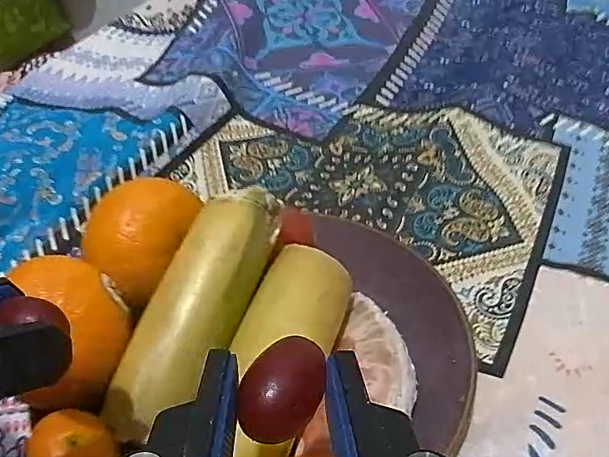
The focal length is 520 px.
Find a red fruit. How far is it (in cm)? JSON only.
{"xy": [283, 384], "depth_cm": 11.6}
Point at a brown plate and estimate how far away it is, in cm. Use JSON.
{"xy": [384, 268], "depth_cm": 24.6}
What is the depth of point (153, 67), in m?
0.43
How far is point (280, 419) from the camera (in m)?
0.11
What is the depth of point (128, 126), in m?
0.38
